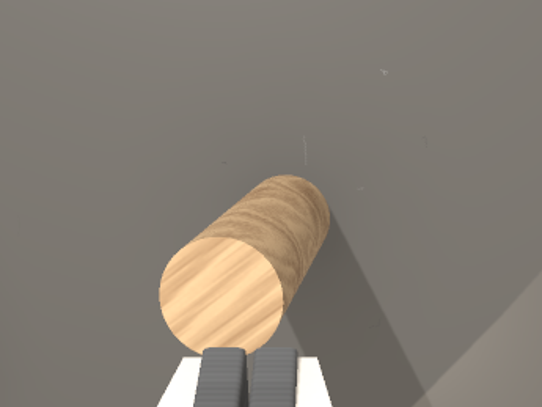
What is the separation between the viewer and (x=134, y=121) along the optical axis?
249mm

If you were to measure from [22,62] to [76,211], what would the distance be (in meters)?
0.043

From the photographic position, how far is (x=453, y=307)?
0.794 feet

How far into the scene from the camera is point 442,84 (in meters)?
0.232

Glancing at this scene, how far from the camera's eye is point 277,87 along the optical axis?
0.240m

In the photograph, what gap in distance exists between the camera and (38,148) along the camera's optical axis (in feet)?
0.836

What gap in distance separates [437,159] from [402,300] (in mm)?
40

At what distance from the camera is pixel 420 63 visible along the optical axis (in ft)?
0.761

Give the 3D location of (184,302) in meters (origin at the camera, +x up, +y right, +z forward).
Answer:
(-0.019, -0.016, 0.171)

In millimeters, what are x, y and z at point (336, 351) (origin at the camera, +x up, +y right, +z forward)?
(-42, 19, 250)

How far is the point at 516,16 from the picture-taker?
226 mm

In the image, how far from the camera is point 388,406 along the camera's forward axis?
0.822 feet
